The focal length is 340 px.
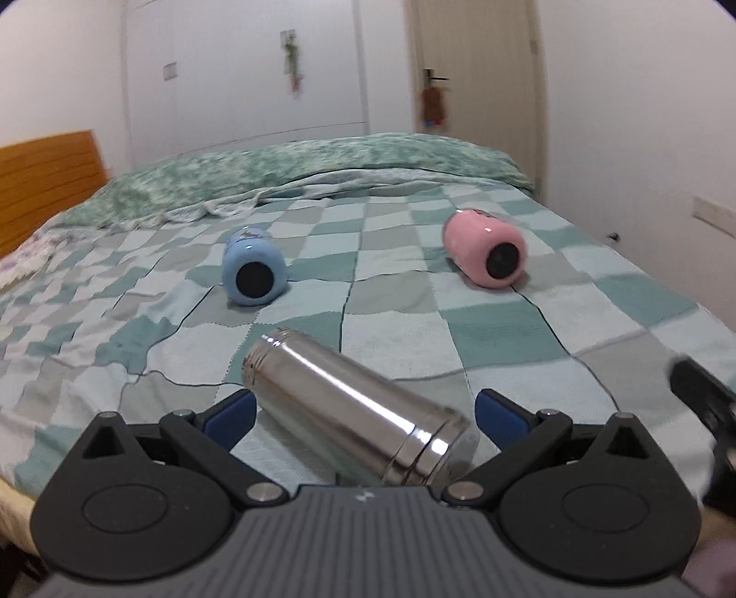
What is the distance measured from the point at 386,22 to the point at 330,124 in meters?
0.790

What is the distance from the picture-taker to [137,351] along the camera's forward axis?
30.1cm

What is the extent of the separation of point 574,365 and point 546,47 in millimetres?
2486

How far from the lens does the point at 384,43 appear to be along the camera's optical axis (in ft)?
5.492

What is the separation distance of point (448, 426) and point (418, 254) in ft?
1.269

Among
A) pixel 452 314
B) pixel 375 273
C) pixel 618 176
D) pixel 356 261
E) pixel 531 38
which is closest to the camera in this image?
pixel 452 314

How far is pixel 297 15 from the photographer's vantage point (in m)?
1.555

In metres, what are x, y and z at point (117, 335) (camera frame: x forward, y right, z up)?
(0.334, -0.303, -0.036)

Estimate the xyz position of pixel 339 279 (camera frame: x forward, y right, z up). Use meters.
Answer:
(0.442, -0.037, 0.034)

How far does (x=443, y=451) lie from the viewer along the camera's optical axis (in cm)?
12.7

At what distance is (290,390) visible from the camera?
0.174 metres

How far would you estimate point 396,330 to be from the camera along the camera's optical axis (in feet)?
1.046

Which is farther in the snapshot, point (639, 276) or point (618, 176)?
point (618, 176)

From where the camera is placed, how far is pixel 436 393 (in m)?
0.243

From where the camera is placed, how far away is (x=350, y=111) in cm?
189.4

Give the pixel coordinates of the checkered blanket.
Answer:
[497,322]

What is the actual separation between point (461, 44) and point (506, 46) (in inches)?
12.49

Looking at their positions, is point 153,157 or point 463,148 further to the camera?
point 153,157
